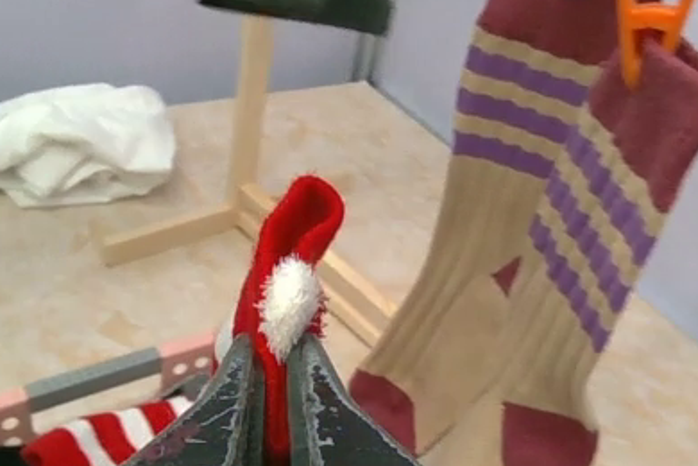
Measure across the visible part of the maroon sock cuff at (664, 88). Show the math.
Real size ≈ 4.5 cm
Edges: (625, 159), (689, 45)
Size in pixels = √((689 - 625)² + (159 - 45)²) = 131 px
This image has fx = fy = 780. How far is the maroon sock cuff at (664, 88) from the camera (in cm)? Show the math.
Distance = focal length · real size / size in pixels = 780 · 4.5 / 131 = 26.8 cm
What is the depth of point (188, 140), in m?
0.84
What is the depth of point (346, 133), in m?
0.91
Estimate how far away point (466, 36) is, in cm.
90.7
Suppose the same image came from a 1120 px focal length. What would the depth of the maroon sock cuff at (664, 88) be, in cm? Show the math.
Distance = focal length · real size / size in pixels = 1120 · 4.5 / 131 = 38.5 cm
